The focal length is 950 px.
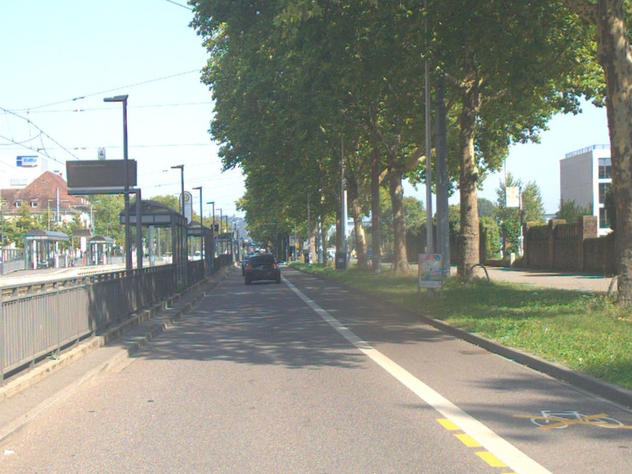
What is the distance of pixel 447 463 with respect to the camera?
23.2 ft

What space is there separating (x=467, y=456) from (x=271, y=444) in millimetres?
1589

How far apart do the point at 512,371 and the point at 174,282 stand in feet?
63.0

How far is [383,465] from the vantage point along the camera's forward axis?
6953 millimetres

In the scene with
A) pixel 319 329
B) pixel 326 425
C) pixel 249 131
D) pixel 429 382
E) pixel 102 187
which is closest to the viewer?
pixel 326 425

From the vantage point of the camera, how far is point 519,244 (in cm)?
5952

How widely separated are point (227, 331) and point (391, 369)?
24.7ft

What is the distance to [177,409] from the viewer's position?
9583 mm

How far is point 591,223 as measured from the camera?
45.5m

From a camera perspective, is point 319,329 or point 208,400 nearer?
point 208,400

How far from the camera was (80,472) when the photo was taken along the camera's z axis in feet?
21.9

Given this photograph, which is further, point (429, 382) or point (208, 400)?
point (429, 382)

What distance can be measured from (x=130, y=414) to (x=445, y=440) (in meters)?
3.11

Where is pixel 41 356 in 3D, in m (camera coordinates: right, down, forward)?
(-3.30, 1.37, 11.32)

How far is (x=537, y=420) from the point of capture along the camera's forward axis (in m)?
8.84

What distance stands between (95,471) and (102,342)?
27.3ft

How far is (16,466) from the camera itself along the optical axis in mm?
6878

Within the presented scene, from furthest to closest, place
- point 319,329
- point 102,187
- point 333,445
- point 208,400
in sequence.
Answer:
point 102,187, point 319,329, point 208,400, point 333,445

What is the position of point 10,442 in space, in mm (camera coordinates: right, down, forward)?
(-2396, 1539, 7382)

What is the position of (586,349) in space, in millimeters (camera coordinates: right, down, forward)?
(3595, 1435, 12780)

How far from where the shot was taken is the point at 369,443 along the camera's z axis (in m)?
7.77

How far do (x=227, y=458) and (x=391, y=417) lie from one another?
227 cm

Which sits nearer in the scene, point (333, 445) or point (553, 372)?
point (333, 445)
